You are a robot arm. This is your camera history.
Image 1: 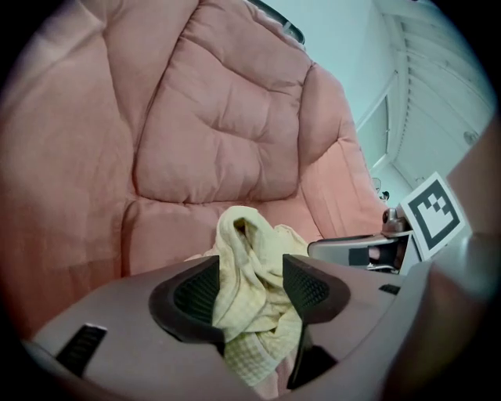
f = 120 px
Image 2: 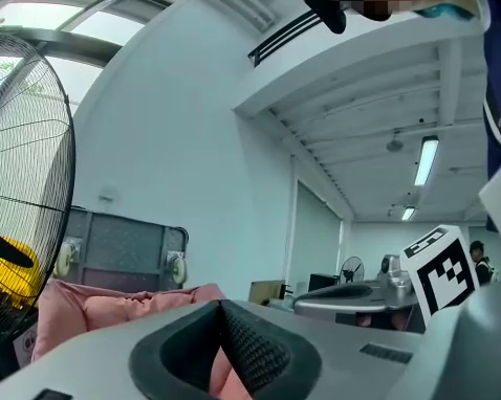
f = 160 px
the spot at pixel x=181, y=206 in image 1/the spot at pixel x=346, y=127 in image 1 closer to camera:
The spot at pixel x=181, y=206 in image 1
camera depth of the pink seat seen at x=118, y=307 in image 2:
29.3cm
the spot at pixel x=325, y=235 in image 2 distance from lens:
366.5cm
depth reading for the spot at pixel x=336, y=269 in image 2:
438.0cm
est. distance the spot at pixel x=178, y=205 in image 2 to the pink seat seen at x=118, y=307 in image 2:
82.4cm
